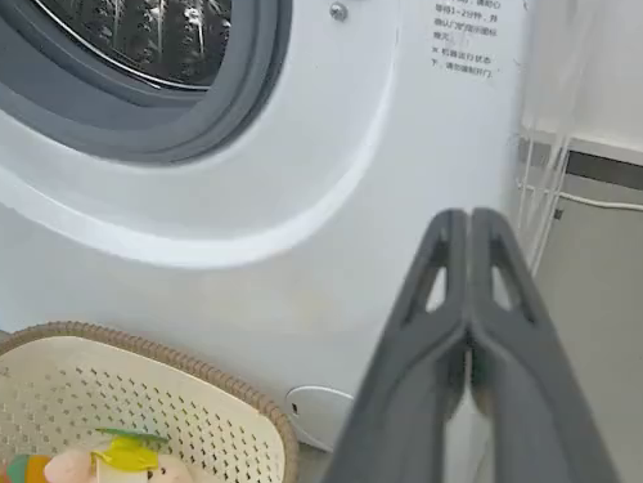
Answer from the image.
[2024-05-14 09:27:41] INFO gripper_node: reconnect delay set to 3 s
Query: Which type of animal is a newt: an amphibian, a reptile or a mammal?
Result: An amphibian
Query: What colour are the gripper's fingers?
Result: Dark grey
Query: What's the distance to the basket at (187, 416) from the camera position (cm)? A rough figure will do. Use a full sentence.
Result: In this image, the depth of the basket at (187, 416) is roughly 59 cm.
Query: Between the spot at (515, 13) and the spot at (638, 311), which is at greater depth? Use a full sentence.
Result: When the spot at (515, 13) and the spot at (638, 311) are compared by camera distance, the farther is the spot at (638, 311).
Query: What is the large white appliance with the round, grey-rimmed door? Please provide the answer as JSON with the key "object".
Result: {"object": "washing machine"}
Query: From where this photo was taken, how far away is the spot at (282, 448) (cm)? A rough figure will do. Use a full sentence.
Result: The camera sees the spot at (282, 448) at a depth of 51 cm.
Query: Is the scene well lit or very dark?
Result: Well lit
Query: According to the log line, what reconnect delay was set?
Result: The reconnect delay was set to 3 s.
